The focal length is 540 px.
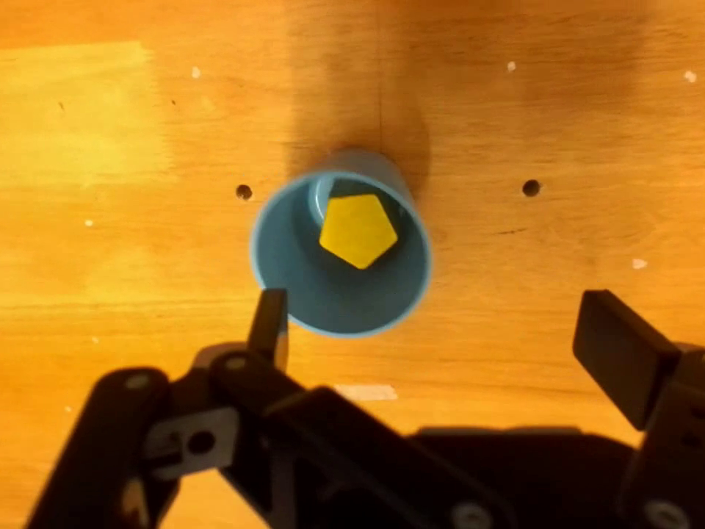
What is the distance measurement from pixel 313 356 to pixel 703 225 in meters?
0.239

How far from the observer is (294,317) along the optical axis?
24.4 cm

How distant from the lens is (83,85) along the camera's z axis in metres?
0.308

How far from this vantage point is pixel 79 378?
0.400 metres

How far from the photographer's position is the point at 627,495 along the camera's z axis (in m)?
0.073

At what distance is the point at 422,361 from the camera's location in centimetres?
35.1

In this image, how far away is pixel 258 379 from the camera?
0.353 ft

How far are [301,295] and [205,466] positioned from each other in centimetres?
14.8

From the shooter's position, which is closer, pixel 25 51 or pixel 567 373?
pixel 25 51

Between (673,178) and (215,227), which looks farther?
(215,227)

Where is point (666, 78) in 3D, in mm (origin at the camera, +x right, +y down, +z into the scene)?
(151, -90, 264)

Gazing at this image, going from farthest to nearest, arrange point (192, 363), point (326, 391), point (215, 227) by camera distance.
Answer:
1. point (192, 363)
2. point (215, 227)
3. point (326, 391)

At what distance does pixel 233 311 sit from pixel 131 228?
0.085m

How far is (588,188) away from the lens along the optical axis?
0.292 metres

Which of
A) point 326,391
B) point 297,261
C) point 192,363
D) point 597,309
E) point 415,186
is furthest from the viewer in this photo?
point 192,363

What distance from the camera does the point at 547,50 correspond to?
0.868 feet

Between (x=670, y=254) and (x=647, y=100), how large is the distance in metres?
0.087

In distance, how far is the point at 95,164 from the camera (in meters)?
0.327

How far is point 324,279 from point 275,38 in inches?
5.14

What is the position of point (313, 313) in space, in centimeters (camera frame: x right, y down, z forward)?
(-1.9, 2.3, 25.5)

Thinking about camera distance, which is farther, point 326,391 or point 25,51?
point 25,51

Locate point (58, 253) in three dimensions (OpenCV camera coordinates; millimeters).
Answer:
(-197, -7, 357)

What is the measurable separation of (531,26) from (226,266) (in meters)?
0.221
